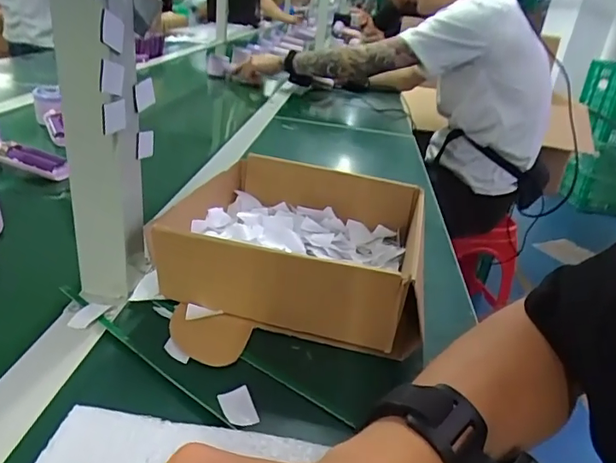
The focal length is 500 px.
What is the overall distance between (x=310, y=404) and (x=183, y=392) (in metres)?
0.085

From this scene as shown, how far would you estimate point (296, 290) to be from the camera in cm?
37.7

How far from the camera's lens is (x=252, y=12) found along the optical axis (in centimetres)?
253.7

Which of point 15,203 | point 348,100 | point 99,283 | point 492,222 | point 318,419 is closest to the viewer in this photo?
point 318,419

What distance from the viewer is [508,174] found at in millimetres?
1265

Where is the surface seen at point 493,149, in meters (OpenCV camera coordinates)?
(0.474, -0.210, 1.270)

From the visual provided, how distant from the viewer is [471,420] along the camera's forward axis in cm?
24.8

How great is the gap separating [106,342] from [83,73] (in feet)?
0.625

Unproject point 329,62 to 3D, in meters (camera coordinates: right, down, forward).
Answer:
(0.050, -0.389, 1.146)

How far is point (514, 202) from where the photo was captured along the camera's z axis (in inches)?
53.71

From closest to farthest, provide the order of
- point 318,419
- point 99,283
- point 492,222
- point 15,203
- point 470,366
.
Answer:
point 470,366, point 318,419, point 99,283, point 15,203, point 492,222

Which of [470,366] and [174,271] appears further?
[174,271]

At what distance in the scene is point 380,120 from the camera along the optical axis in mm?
1291

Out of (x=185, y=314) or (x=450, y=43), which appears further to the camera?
(x=450, y=43)

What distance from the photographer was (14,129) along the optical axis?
884 millimetres

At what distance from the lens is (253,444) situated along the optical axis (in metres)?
0.287

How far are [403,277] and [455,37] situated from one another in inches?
36.68

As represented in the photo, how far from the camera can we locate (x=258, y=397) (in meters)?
0.335

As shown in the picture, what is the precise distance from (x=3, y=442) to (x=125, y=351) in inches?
3.58

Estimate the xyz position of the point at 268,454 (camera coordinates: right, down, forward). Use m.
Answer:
(-0.023, 0.127, 0.284)

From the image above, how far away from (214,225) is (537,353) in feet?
1.031

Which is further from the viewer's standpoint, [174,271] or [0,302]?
[0,302]

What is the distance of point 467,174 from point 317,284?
1.004 meters
